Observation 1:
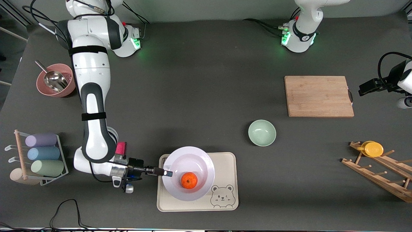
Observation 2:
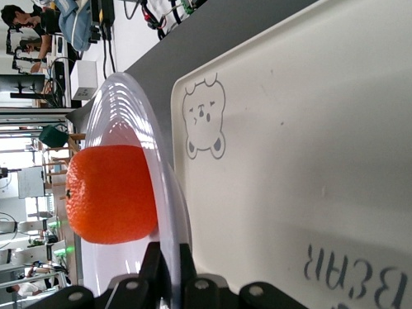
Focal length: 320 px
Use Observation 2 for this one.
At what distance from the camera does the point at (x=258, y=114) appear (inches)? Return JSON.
{"result_in": 12.1}
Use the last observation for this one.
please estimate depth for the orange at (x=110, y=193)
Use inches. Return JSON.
{"result_in": 7.5}
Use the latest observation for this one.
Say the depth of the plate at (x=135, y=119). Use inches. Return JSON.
{"result_in": 6.9}
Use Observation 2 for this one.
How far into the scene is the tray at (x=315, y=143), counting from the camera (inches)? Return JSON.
{"result_in": 10.0}
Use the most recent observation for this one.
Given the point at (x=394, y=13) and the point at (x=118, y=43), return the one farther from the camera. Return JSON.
{"result": "point at (x=118, y=43)"}
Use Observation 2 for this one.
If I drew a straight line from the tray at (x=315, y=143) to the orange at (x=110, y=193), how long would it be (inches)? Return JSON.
{"result_in": 6.2}
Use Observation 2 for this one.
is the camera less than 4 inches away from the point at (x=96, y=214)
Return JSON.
{"result": false}
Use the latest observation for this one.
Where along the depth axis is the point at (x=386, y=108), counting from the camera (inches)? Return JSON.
{"result_in": 8.0}
